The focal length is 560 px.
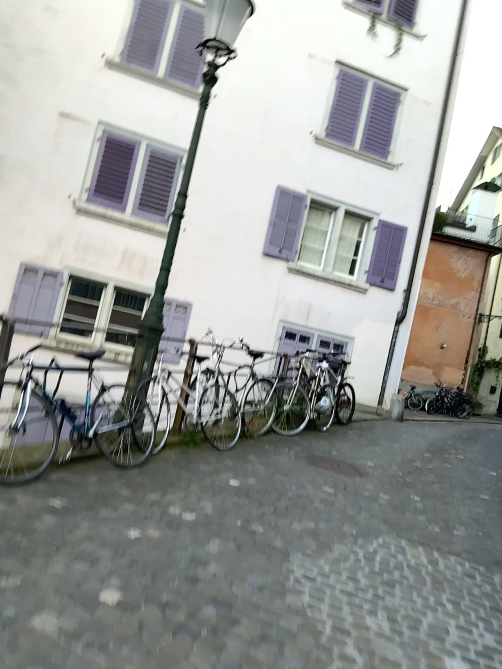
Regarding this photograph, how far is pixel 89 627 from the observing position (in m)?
2.08

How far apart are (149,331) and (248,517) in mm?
1925

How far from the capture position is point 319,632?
94.8 inches

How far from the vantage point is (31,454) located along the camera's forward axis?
3.70 metres

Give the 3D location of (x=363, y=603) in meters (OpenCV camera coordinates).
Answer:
(0.56, 1.36, 2.75)

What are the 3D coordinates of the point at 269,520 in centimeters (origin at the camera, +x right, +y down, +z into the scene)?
(12, 126, 365)

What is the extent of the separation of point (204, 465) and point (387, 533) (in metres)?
1.54

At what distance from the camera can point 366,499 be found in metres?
4.62

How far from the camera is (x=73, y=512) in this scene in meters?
3.08

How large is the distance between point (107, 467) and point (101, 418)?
0.36 metres

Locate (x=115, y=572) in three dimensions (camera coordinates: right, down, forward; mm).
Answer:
(-609, 1105, 2520)

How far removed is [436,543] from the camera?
393 cm

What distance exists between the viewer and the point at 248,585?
267 centimetres

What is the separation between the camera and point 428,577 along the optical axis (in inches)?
129

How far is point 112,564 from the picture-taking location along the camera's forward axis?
259cm
